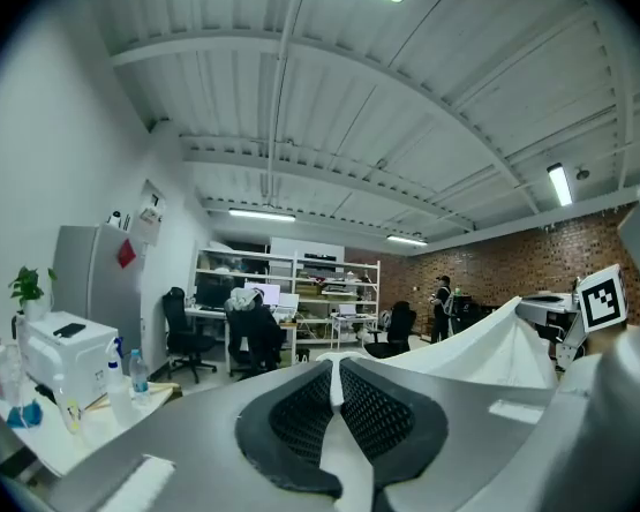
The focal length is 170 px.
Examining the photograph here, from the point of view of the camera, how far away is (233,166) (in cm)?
196.7

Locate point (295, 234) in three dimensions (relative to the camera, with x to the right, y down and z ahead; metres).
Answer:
(-0.562, -0.496, 4.003)

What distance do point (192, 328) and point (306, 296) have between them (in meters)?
2.167

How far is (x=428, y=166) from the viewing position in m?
1.872

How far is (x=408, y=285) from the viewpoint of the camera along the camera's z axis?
4.821m

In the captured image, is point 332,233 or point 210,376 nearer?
point 210,376

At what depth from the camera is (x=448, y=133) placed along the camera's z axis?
131.9 centimetres

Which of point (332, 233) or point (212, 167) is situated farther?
point (332, 233)

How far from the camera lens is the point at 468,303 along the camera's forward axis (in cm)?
219.3

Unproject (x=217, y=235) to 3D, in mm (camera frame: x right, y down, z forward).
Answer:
(-2654, -543, 4162)

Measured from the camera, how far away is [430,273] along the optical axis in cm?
411.5

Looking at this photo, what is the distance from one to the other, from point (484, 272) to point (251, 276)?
4.635 meters

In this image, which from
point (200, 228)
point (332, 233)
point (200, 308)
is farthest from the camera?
point (332, 233)

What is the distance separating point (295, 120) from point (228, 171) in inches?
55.09

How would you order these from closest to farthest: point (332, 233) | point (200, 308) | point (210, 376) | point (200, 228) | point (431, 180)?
1. point (210, 376)
2. point (431, 180)
3. point (200, 308)
4. point (200, 228)
5. point (332, 233)

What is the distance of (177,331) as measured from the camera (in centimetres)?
159.9

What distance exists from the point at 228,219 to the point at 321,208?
207.3 cm

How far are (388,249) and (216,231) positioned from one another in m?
4.498

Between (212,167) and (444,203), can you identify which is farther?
(444,203)

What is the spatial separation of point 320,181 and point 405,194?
55.79 inches

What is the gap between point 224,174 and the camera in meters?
2.418

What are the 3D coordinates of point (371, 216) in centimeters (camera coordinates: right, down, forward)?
(110.3, -86.2, 358.7)

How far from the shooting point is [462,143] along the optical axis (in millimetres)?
1372
